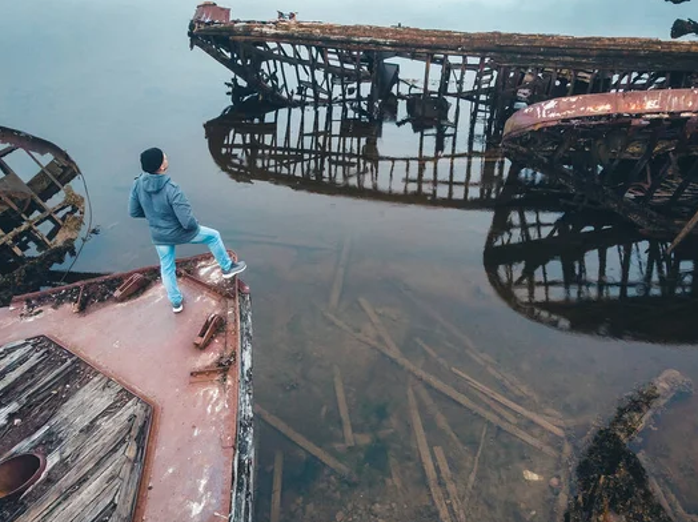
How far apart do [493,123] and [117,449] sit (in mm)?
12944

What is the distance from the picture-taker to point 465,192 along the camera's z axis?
36.9 feet

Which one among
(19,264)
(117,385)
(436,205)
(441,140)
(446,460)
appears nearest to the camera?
(117,385)

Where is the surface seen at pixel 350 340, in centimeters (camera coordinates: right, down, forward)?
(4, 130, 720)

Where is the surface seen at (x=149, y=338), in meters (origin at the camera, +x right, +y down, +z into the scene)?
(-2.32, 0.91, 5.18)

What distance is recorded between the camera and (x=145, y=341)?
203 inches

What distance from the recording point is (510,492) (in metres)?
5.17

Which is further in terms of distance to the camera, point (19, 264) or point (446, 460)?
point (19, 264)

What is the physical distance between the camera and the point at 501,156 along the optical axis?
41.4ft

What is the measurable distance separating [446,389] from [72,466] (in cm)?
458

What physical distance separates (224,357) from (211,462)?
123 centimetres

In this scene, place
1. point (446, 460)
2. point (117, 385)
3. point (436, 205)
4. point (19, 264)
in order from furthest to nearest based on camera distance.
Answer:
point (436, 205), point (19, 264), point (446, 460), point (117, 385)

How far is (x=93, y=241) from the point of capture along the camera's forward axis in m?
9.88

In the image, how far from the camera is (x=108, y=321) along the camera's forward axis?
544 centimetres

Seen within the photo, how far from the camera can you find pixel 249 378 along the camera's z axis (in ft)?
15.9

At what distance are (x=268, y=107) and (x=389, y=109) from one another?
14.6ft

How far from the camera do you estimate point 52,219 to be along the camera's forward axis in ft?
30.3

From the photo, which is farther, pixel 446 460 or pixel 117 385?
pixel 446 460

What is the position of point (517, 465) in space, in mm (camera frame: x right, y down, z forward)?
(2119, 2570, 5432)

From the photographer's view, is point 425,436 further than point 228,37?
No

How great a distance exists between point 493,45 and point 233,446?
12556 mm

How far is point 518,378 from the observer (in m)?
6.50

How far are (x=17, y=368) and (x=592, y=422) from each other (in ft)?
23.1
